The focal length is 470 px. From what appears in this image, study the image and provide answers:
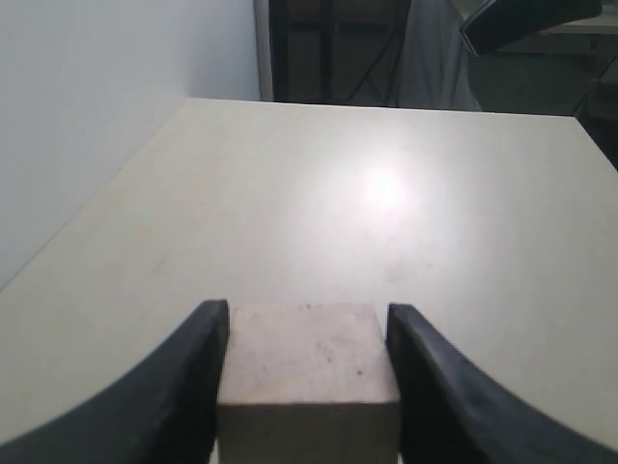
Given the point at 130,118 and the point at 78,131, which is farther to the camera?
the point at 130,118

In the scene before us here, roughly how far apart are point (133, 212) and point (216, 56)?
549 mm

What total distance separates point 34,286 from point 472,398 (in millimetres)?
504

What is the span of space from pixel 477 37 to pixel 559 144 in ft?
1.643

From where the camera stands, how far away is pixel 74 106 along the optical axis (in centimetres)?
56.4

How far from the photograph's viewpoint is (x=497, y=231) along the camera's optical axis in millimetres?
552

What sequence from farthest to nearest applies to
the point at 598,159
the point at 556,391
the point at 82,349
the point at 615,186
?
the point at 598,159, the point at 615,186, the point at 82,349, the point at 556,391

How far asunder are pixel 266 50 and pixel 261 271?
39.92 inches

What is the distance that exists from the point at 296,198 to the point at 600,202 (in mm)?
381

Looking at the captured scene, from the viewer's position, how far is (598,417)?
36.0 centimetres

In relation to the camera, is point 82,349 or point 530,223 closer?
point 82,349

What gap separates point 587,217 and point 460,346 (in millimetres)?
283

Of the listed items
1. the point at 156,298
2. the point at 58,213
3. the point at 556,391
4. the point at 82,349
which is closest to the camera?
the point at 556,391

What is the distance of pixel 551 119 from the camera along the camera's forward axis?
81.4cm

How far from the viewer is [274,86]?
1.453 m

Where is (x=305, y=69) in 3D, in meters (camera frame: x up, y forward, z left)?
(0.912, 3.074, 0.009)

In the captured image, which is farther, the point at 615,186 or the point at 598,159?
the point at 598,159

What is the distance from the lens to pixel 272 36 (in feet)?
4.538

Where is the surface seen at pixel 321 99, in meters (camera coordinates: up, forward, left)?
(0.608, 2.597, -0.077)

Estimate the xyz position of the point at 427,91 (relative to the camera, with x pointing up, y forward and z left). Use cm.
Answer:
(51.3, 205.7, -51.8)

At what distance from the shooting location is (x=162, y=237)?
545 millimetres

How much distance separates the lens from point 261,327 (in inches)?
4.46

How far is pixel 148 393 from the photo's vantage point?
0.075 metres
